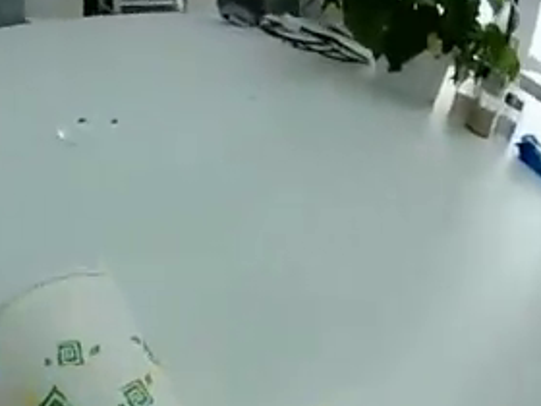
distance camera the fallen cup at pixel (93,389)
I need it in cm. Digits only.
11.6
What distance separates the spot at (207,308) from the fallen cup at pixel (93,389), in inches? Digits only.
4.6
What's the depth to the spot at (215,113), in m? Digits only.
0.465
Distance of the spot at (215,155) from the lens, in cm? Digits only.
38.1
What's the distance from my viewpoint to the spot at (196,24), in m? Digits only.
0.901
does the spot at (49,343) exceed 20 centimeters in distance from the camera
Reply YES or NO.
NO.
